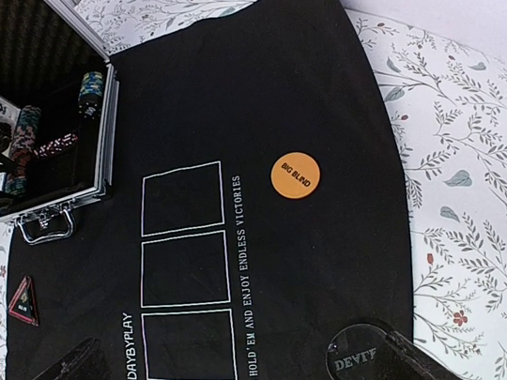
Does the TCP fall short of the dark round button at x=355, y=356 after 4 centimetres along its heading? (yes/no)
Yes.
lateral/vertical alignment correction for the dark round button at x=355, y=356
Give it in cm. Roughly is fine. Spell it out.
Ten centimetres right, then fourteen centimetres down.
